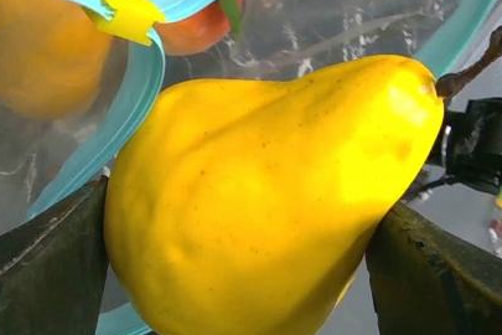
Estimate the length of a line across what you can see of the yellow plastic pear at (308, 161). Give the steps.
Real size ≈ 5.5 cm
Opposite edges: (189, 81), (384, 213)
Size in pixels = √((384 − 189)² + (213 − 81)²) = 235 px
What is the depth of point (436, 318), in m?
0.09
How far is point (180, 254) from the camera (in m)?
0.11
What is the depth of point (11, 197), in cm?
30.6
